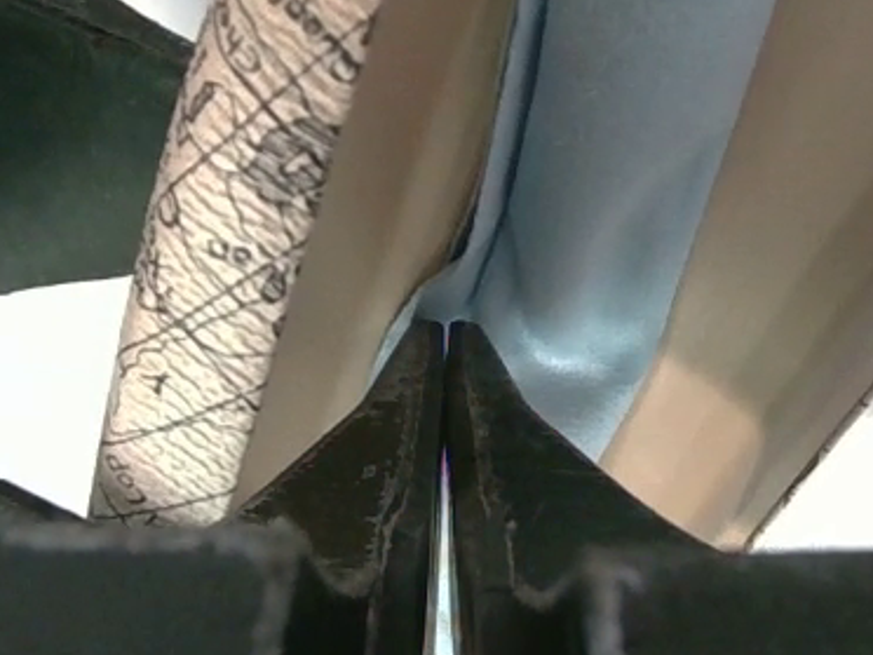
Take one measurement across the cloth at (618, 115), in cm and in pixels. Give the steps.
Real span ≈ 2.8 cm
Opposite edges: (505, 78), (725, 151)
Span in pixels = sqrt((725 - 505)^2 + (151 - 78)^2) = 232 px
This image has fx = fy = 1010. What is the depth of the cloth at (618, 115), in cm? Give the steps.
Distance from the camera = focal length * real span / span in pixels = 1010 * 2.8 / 232 = 12.2 cm
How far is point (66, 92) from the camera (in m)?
0.140
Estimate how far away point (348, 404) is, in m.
0.114
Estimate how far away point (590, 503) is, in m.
0.082
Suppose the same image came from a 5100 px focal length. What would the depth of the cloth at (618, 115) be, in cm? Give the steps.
Distance from the camera = focal length * real span / span in pixels = 5100 * 2.8 / 232 = 61.6 cm
